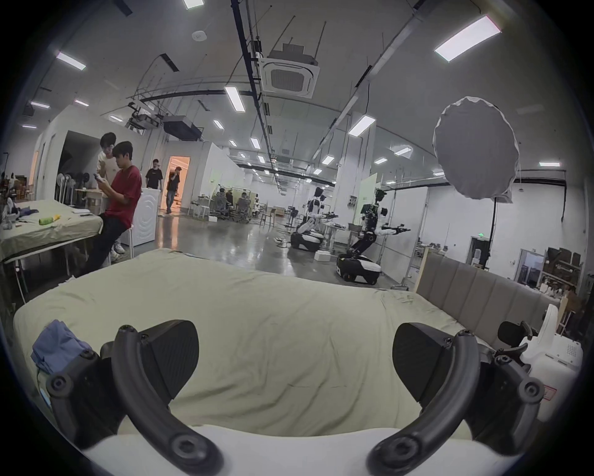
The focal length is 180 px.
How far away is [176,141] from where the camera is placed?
5.672 meters

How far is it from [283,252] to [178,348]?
144.00 inches

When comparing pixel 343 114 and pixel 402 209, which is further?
pixel 343 114

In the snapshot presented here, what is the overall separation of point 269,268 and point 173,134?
7.003m

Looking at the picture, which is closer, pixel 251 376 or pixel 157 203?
pixel 251 376

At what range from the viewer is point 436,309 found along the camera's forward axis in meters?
0.869

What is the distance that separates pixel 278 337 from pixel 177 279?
0.543m

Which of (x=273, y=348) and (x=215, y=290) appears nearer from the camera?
(x=273, y=348)

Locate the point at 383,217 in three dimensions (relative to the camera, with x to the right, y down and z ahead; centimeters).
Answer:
(131.2, -33.1, 245.1)

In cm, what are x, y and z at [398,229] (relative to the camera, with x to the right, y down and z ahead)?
(159.9, -14.9, 248.0)

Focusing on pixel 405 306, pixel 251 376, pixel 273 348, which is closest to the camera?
pixel 251 376

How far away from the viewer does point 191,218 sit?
530.5 centimetres

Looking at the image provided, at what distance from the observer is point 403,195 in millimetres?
3009

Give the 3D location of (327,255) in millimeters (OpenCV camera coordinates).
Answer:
(628, 341, 3575)

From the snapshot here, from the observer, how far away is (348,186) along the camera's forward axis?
616.5 cm

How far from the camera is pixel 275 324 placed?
22.83 inches

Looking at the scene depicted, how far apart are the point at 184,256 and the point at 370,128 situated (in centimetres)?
748.2

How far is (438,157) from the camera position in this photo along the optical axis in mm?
1119

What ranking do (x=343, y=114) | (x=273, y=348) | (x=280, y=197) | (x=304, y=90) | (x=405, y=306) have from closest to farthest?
(x=273, y=348)
(x=405, y=306)
(x=304, y=90)
(x=343, y=114)
(x=280, y=197)

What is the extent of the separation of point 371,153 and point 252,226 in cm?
540.6

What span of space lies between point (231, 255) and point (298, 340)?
254.7cm

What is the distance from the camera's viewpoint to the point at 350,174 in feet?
20.057

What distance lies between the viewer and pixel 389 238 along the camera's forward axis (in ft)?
10.988
